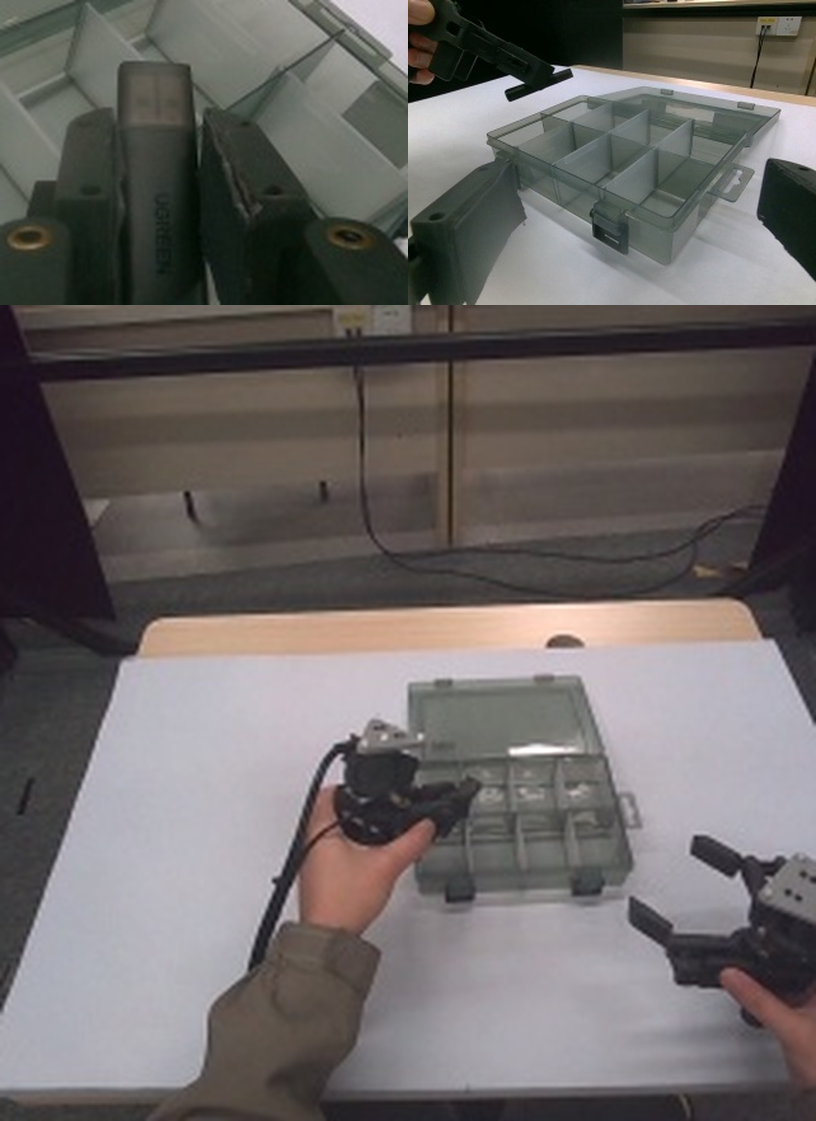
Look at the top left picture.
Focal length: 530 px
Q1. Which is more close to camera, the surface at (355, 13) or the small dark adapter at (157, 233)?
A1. The small dark adapter at (157, 233).

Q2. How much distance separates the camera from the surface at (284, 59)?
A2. 26.0 centimeters.

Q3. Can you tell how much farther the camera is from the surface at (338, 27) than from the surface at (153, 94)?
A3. 15.0 centimeters.

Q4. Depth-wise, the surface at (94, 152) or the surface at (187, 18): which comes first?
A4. The surface at (94, 152).

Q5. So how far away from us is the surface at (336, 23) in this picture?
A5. 25.0 centimeters.

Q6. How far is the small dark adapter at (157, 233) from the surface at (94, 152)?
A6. 1.8 centimeters.

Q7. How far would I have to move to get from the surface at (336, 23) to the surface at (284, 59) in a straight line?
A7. 2.7 centimeters.

